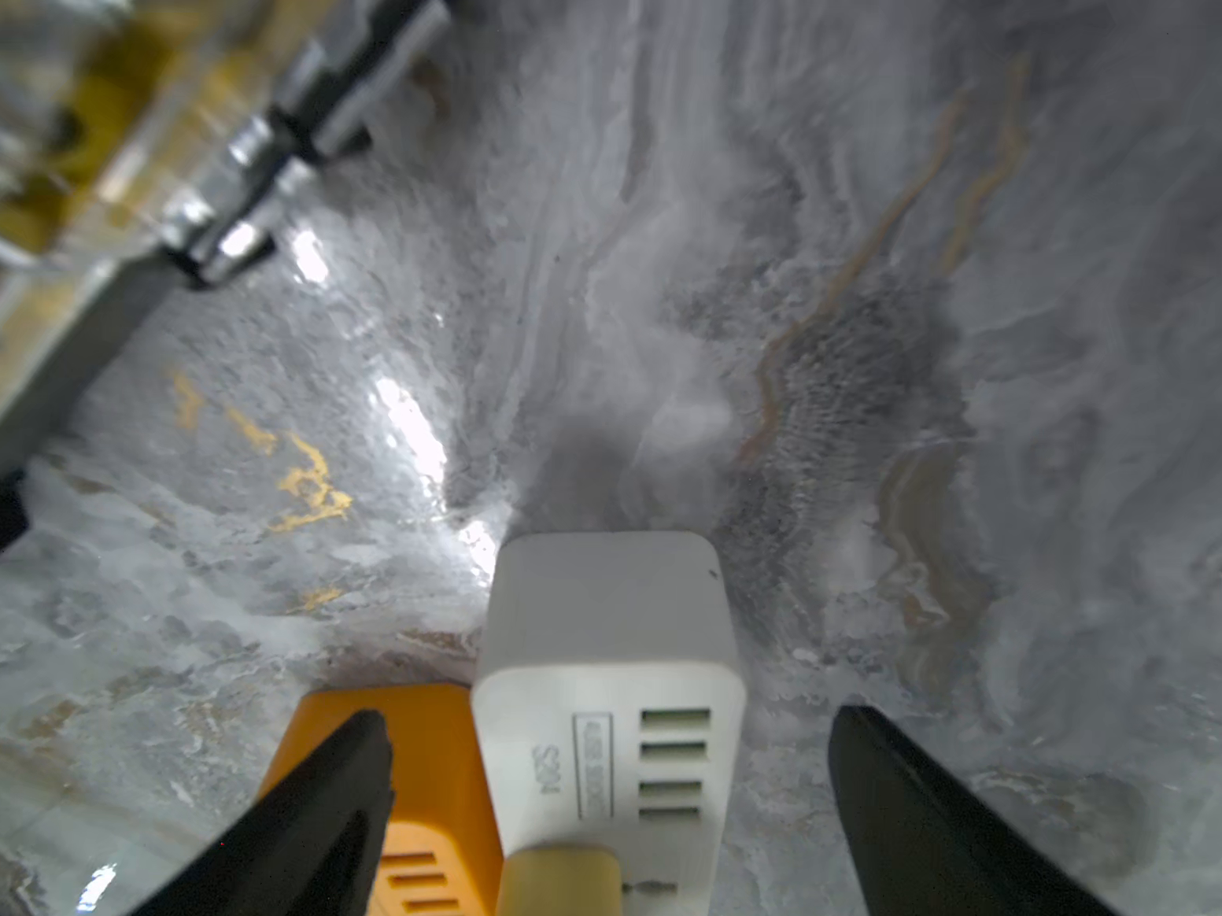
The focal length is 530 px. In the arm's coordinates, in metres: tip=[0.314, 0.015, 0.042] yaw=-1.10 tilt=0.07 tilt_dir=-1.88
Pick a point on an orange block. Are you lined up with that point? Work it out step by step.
Orange block: pixel (441, 854)
Where the gripper would land: (615, 735)
Error right in the image ≈ -0.038 m
Error up in the image ≈ -0.038 m
Image right, in the arm's axes = (cos(yaw), sin(yaw)) = (cos(-1.10), sin(-1.10)) = (0.454, -0.891)
Image up, in the arm's axes = (-sin(yaw), cos(yaw)) = (0.891, 0.454)
Move = error right * image right + error up * image up = -0.038 * (0.454, -0.891) + (-0.038) * (0.891, 0.454) = (-0.051, 0.017) m
Goal = tip + move = (0.314, 0.015) + (-0.051, 0.017) = (0.263, 0.032) m
Distance to move = sqrt((-0.051)^2 + 0.017^2) = 0.054 m
Lined up (within 0.02 m)? 0.054 >= 0.02, so no
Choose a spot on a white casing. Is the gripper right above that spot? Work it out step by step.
White casing: pixel (608, 640)
Where the gripper would land: (615, 735)
Error right in the image ≈ -0.001 m
Error up in the image ≈ 0.018 m
Image right, in the arm's axes = (cos(yaw), sin(yaw)) = (cos(-1.10), sin(-1.10)) = (0.454, -0.891)
Image up, in the arm's axes = (-sin(yaw), cos(yaw)) = (0.891, 0.454)
Move = error right * image right + error up * image up = -0.001 * (0.454, -0.891) + 0.018 * (0.891, 0.454) = (0.016, 0.009) m
Goal = tip + move = (0.314, 0.015) + (0.016, 0.009) = (0.330, 0.024) m
Distance to move = sqrt(0.016^2 + 0.009^2) = 0.018 m
Lined up (within 0.02 m)? 0.018 < 0.02, so yes
